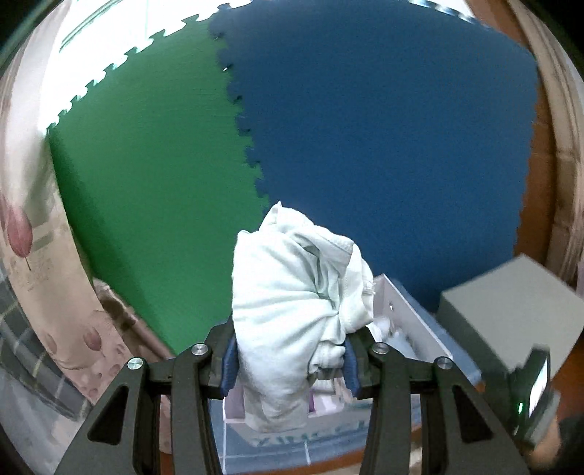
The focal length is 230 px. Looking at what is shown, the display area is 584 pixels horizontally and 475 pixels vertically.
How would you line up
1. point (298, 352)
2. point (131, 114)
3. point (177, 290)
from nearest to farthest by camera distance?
point (298, 352) < point (131, 114) < point (177, 290)

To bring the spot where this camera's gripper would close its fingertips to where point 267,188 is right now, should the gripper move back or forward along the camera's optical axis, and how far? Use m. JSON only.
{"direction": "forward", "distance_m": 0.355}

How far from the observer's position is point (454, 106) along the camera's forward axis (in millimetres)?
397

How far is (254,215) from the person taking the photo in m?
0.513

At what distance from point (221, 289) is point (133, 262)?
0.927ft

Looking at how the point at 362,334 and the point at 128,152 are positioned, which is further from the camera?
the point at 128,152

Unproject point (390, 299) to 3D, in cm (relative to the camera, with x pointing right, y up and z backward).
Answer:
(20.5, -10.6, -42.6)

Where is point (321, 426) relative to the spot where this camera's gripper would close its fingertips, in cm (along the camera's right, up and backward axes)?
(3.7, -17.7, -7.4)

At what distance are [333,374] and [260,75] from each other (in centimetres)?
49.2

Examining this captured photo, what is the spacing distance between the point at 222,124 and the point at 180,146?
0.347 ft

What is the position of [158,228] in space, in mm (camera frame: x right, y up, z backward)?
(-340, 51, -507)

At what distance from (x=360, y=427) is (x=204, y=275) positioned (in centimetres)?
50.4

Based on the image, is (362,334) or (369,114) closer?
(362,334)

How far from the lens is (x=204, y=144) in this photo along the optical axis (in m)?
0.424

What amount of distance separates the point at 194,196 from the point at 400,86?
1.819 feet

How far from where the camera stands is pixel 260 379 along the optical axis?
3.26 inches

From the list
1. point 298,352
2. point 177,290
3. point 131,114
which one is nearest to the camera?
point 298,352

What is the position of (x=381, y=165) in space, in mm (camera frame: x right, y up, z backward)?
(213, 195, -473)

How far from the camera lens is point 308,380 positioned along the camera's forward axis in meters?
0.089

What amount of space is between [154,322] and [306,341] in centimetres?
72.4

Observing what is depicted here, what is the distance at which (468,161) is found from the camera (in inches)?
18.61

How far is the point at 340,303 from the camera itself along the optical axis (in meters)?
0.093

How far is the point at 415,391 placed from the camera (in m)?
0.062

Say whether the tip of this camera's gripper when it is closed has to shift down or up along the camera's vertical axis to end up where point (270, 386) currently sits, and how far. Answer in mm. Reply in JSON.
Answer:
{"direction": "down", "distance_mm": 24}

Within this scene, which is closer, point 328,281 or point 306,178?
point 328,281

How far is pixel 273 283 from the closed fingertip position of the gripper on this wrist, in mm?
44

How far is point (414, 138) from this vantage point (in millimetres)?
443
